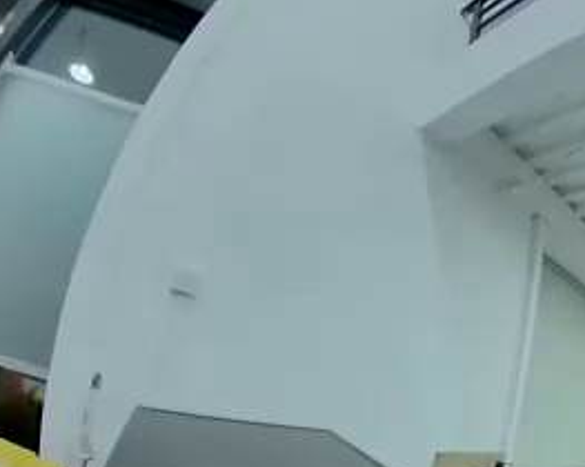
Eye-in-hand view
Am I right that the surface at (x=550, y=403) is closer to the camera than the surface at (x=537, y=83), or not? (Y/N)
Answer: N.
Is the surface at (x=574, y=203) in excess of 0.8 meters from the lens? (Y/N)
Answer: Y.
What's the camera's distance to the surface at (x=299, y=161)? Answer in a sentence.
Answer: It's 1.45 meters away.
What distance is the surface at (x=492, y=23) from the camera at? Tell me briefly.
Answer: Maybe 1.80 meters.
